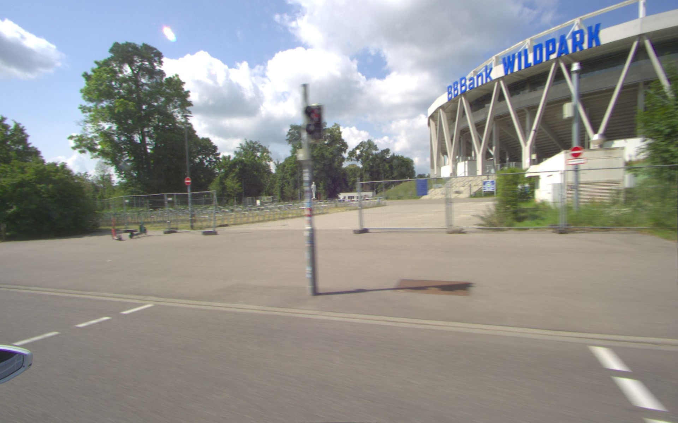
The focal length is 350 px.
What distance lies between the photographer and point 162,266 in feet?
30.3

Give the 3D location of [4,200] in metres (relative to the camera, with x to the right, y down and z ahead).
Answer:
(-17.22, -0.85, 17.80)

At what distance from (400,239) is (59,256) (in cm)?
1163

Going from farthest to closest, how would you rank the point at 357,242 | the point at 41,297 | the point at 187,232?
the point at 187,232 > the point at 357,242 > the point at 41,297

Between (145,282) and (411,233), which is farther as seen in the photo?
(411,233)

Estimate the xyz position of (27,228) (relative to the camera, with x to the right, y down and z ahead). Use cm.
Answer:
(-1588, 51, 1764)

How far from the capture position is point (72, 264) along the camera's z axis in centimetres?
1017

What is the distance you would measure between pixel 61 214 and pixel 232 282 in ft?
57.1

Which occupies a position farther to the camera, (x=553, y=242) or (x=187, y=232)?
(x=187, y=232)

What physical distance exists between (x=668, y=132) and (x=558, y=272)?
989 cm

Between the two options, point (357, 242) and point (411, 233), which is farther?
point (411, 233)

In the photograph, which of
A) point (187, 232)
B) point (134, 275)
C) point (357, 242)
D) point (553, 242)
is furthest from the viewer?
point (187, 232)

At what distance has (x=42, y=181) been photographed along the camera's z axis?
18.4m

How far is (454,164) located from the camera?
77779 mm

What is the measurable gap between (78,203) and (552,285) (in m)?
22.2

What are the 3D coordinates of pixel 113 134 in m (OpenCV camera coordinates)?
(-27.08, -9.66, 41.65)

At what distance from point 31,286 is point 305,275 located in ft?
19.8

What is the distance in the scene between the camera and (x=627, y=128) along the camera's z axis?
62188 millimetres

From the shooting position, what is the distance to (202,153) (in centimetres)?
7540

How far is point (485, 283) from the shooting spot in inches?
244

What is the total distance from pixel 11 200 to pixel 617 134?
8410 cm

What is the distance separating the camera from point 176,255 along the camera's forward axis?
437 inches

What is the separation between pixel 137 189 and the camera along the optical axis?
43659 mm
